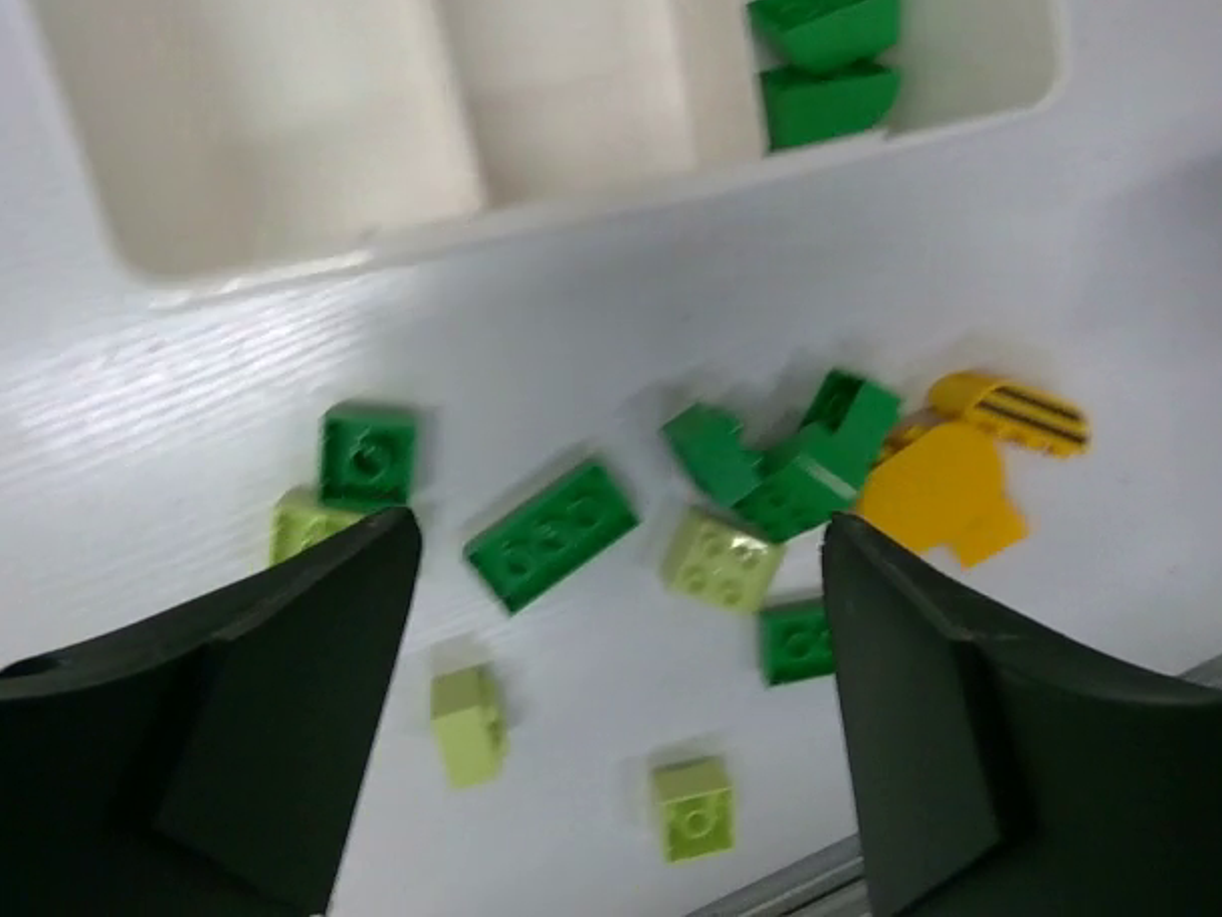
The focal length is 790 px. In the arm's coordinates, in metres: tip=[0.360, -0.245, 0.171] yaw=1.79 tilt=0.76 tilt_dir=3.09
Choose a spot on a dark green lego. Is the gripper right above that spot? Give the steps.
Dark green lego: at (368, 443)
Where the gripper would land: (521, 421)
Offset right in the image ≈ -0.054 m
Offset up in the image ≈ -0.003 m
Image right, in the arm's axes = (cos(yaw), sin(yaw)) = (cos(1.79), sin(1.79)) = (-0.217, 0.976)
Image up, in the arm's axes = (-sin(yaw), cos(yaw)) = (-0.976, -0.217)
Move = offset right · image right + offset up · image up = -0.054 · (-0.217, 0.976) + (-0.003) · (-0.976, -0.217) = (0.015, -0.052) m
Goal = tip + move = (0.360, -0.245) + (0.015, -0.052) = (0.375, -0.297) m
Distance to move = √(0.015² + (-0.052)²) = 0.054 m
Lined up (within 0.02 m)? 0.054 ≥ 0.02, so no
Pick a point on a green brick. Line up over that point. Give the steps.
Green brick: at (579, 515)
Where the gripper would land: (521, 421)
Offset right in the image ≈ 0.021 m
Offset up in the image ≈ -0.036 m
Image right, in the arm's axes = (cos(yaw), sin(yaw)) = (cos(1.79), sin(1.79)) = (-0.217, 0.976)
Image up, in the arm's axes = (-sin(yaw), cos(yaw)) = (-0.976, -0.217)
Move = offset right · image right + offset up · image up = 0.021 · (-0.217, 0.976) + (-0.036) · (-0.976, -0.217) = (0.031, 0.028) m
Goal = tip + move = (0.360, -0.245) + (0.031, 0.028) = (0.391, -0.217) m
Distance to move = √(0.031² + 0.028²) = 0.042 m
Lined up to begin with (within 0.02 m)? 0.042 ≥ 0.02, so no
